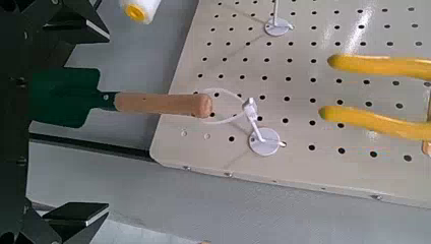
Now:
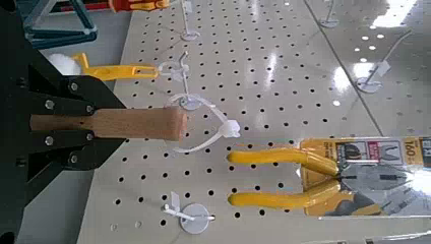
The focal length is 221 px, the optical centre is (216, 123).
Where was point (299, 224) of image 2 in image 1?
[388, 171]
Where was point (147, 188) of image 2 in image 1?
[219, 106]
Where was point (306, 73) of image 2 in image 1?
out of view
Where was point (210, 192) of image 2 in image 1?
[285, 120]
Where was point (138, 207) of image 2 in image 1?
[209, 121]
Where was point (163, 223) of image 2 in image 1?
[231, 139]
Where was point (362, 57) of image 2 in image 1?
out of view
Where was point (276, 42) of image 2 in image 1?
out of view
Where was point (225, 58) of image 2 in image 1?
out of view
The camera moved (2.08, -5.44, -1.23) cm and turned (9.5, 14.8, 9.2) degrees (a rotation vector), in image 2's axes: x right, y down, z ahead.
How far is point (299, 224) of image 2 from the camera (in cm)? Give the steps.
Same point in image 1: (388, 171)
Lens distortion: small
With the camera's turn undone = (388, 171) rotated by (-9.5, -14.8, -9.2) degrees = (322, 179)
Parallax in y = 179 - 224 = -45 px
Pixels from centre = 179 - 123 = 56 px
Depth = (focal length * move down - pixels from centre * move ahead) / parallax = (221 * (-5.44) - 56 * (-1.23)) / (-45) = (-1202.24 - (-68.88)) / (-45) = -1133.36 / (-45) = 25.2 cm
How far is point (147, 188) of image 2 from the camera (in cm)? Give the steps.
Same point in image 1: (219, 106)
Lens distortion: small
With the camera's turn undone = (219, 106) rotated by (-9.5, -14.8, -9.2) degrees = (161, 147)
Parallax in y = 147 - 188 = -41 px
Pixels from centre = 147 - 123 = 24 px
Depth = (focal length * move down - pixels from centre * move ahead) / parallax = (221 * (-5.44) - 24 * (-1.23)) / (-41) = (-1202.24 - (-29.52)) / (-41) = -1172.72 / (-41) = 28.6 cm
